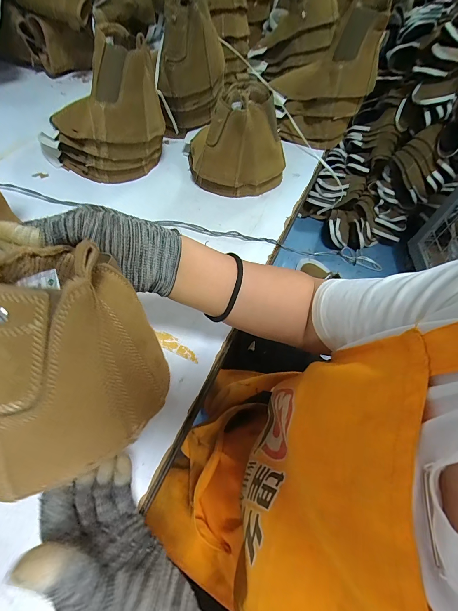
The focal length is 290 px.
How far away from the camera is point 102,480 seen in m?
0.239

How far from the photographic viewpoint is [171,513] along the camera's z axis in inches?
17.84

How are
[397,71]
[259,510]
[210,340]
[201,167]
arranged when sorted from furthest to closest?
[397,71] > [201,167] > [210,340] > [259,510]

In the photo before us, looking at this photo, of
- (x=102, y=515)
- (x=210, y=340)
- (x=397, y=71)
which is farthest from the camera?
(x=397, y=71)

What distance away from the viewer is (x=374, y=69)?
0.610 metres

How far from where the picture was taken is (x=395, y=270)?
174.7 centimetres

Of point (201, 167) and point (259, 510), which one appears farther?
point (201, 167)

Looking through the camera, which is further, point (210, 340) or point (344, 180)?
point (344, 180)

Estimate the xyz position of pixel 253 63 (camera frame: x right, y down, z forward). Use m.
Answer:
(0.069, -0.700, 0.834)

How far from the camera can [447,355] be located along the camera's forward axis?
7.31 inches

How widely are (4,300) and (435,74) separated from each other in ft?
6.571

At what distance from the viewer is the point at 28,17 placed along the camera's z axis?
2.243 ft

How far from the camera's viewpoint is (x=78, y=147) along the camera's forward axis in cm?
53.2

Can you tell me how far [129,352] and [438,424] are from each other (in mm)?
205

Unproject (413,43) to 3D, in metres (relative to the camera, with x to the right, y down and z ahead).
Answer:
(0.898, -1.277, 1.420)

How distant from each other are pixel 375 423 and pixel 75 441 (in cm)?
20.0

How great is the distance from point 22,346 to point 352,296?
277 mm

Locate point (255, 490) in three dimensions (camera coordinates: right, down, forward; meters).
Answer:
(0.026, 0.180, 0.287)

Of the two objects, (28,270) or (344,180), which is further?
(344,180)

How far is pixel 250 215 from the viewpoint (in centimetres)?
53.4

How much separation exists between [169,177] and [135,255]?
1.364 ft

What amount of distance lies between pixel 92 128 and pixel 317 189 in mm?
1428

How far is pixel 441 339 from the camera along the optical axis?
7.56 inches
